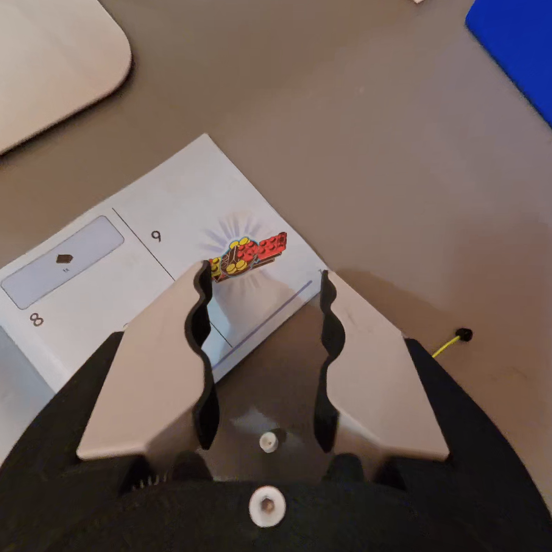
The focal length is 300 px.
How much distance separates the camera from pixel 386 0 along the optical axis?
0.692ft

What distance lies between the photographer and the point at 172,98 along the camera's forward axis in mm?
176

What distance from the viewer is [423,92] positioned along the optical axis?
196 millimetres

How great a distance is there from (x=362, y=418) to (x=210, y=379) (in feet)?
0.125

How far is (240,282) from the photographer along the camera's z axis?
15.0cm

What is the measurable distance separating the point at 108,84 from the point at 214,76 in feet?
0.185

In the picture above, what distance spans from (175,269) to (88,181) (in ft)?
0.215

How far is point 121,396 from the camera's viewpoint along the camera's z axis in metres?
0.070

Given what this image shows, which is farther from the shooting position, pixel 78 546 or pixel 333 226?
pixel 333 226

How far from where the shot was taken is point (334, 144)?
180 mm

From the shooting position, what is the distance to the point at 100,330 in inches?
5.41

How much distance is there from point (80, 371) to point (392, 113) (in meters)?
0.204

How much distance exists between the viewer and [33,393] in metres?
0.121

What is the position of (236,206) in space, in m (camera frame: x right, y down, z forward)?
(-0.021, -0.035, 0.161)

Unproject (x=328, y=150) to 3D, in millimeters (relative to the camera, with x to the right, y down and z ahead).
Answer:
(30, -69, 179)

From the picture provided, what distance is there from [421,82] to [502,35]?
0.172ft

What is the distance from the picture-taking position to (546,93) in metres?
0.191

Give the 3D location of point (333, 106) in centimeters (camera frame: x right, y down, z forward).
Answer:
(3.3, -9.7, 18.7)

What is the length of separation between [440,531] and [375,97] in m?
0.209
